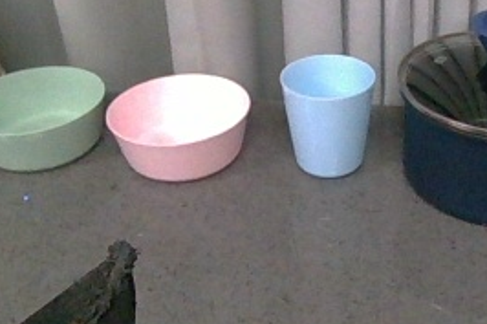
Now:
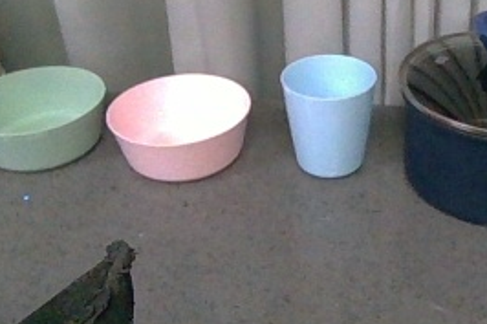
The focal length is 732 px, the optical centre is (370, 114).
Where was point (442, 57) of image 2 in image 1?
[441, 57]
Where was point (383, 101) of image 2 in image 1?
[382, 101]
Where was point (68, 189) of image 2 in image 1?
[68, 189]
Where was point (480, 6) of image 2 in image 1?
[479, 6]
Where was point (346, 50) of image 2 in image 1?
[346, 50]
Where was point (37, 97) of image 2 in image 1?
[37, 98]
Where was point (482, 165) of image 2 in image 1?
[481, 165]
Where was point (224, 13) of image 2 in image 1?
[223, 13]
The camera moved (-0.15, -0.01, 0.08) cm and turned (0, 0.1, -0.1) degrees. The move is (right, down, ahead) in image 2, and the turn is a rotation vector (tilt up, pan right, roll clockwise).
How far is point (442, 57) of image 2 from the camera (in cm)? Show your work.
In image 1: (441, 57)
Lens distortion: small
Without the rotation = (441, 57) rotated by (0, -0.1, 0.1) degrees = (440, 57)
Shift in x = 440 - 442 = -2 px, too small to triangulate
Depth by eye: about 61.4 cm
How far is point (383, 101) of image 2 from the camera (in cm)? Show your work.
In image 1: (382, 101)
Lens distortion: small
Without the rotation = (382, 101) rotated by (0, -0.1, 0.1) degrees = (381, 101)
Shift in x = 381 - 383 = -2 px, too small to triangulate
Depth by eye: about 70.7 cm
